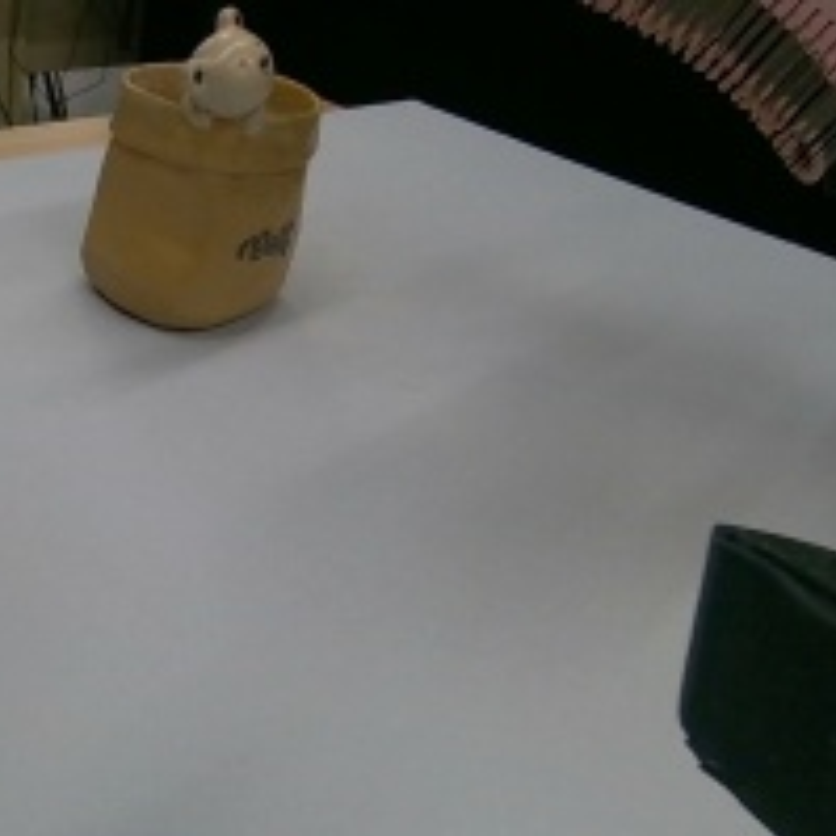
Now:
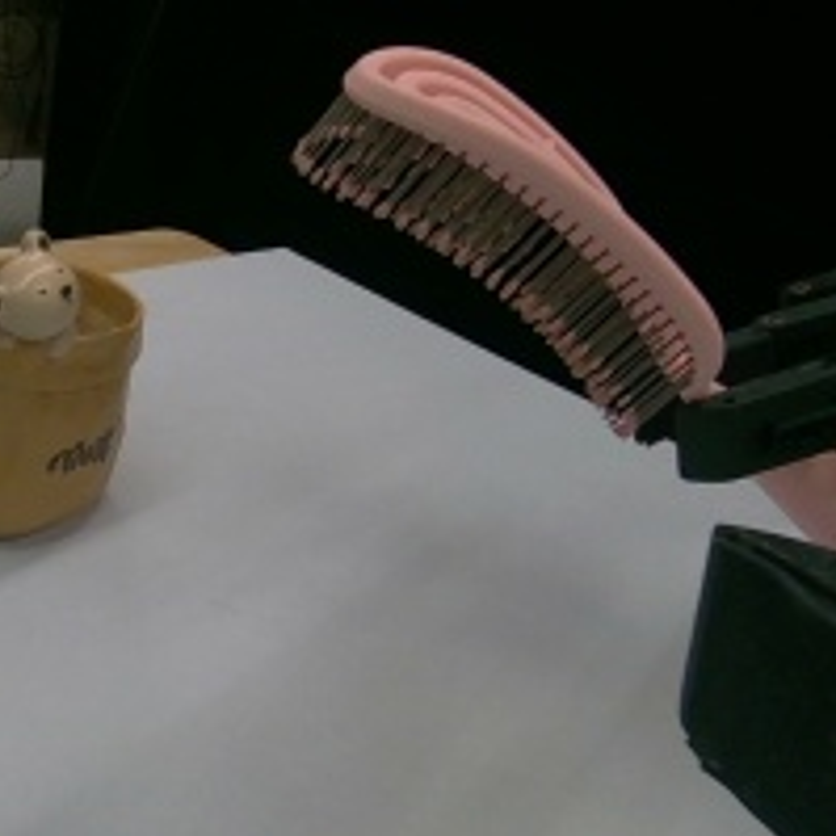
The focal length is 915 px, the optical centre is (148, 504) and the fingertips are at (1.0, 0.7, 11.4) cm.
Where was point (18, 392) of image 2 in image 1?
[213, 174]
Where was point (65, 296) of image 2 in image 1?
[262, 68]
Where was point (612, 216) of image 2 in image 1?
out of view
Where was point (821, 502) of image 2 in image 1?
out of view
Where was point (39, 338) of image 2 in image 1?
[235, 115]
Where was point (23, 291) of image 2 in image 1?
[223, 64]
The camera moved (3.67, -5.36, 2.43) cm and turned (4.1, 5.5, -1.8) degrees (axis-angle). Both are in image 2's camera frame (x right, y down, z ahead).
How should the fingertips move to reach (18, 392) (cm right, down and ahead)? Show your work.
Match in image 1: (213, 174)
Lens distortion: small
Corrected for the turn = (213, 174) rotated by (-4.1, -5.5, 1.8) degrees = (134, 248)
Disparity in y = 248 - 392 = -144 px
Pixels from centre = 248 - 504 = -256 px
Depth = (focal length * move down - pixels from centre * move ahead) / disparity = (915 * (-5.36) - (-256) * 2.43) / (-144) = (-4904.4 - (-622.08)) / (-144) = -4282.32 / (-144) = 29.7 cm
Right of the camera = (x - centre x) * depth / focal length = (18 - 148) * 29.7 / 915 = -4.2 cm
Down from the camera = (y - centre y) * depth / focal length = (392 - 504) * 29.7 / 915 = -3.6 cm
Offset = (right, down, depth) - fingertips = (-4.2, -3.6, 29.7) - (1.0, 0.7, 11.4) = (-5.2, -4.3, 18.3) cm
Between the fingers? no
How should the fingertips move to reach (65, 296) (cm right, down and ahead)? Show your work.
Match in image 1: (262, 68)
Lens distortion: small
Corrected for the turn = (262, 68) rotated by (-4.1, -5.5, 1.8) degrees = (184, 151)
Disparity in y = 151 - 296 = -145 px
Pixels from centre = 151 - 504 = -353 px
Depth = (focal length * move down - pixels from centre * move ahead) / disparity = (915 * (-5.36) - (-353) * 2.43) / (-145) = (-4904.4 - (-857.79)) / (-145) = -4046.61 / (-145) = 27.9 cm
Right of the camera = (x - centre x) * depth / focal length = (65 - 148) * 27.9 / 915 = -2.5 cm
Down from the camera = (y - centre y) * depth / focal length = (296 - 504) * 27.9 / 915 = -6.3 cm
Offset = (right, down, depth) - fingertips = (-2.5, -6.3, 27.9) - (1.0, 0.7, 11.4) = (-3.5, -7.0, 16.5) cm
Between the fingers? no
